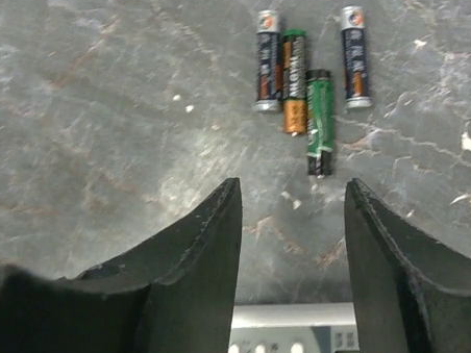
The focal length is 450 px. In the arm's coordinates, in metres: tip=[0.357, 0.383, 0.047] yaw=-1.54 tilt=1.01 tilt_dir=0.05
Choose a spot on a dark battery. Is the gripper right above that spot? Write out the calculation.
Dark battery: at (320, 82)
Going straight down, the gripper lands at: (297, 187)
Gap right in the image ≈ 0.009 m
Gap up in the image ≈ 0.042 m
Image right, in the arm's axes = (cos(yaw), sin(yaw)) = (cos(-1.54), sin(-1.54)) = (0.031, -1.000)
Image up, in the arm's axes = (-sin(yaw), cos(yaw)) = (1.000, 0.031)
Move = gap right × image right + gap up × image up = 0.009 × (0.031, -1.000) + 0.042 × (1.000, 0.031) = (0.042, -0.008) m
New position = tip + move = (0.357, 0.383) + (0.042, -0.008) = (0.399, 0.375) m
Distance to move = √(0.042² + (-0.008)²) = 0.043 m
Lined up (within 0.02 m)? 0.043 ≥ 0.02, so no
